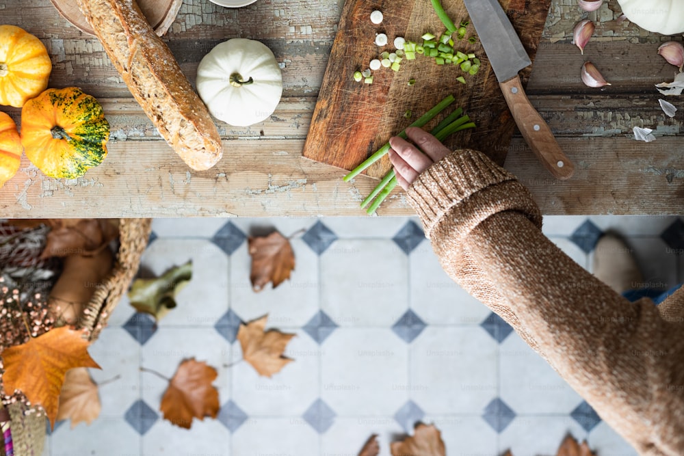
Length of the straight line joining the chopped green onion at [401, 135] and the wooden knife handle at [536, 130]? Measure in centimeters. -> roughly 14.9 centimetres
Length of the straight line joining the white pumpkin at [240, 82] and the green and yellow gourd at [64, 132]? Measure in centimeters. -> roughly 19.3 centimetres
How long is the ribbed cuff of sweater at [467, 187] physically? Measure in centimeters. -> roughly 12.5 centimetres
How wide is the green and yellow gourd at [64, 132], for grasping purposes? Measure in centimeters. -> roughly 9.5 centimetres
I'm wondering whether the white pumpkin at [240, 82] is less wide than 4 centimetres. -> no
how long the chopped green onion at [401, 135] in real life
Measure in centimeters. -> roughly 15.2 centimetres
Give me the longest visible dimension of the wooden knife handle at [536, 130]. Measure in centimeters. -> roughly 12.8 centimetres
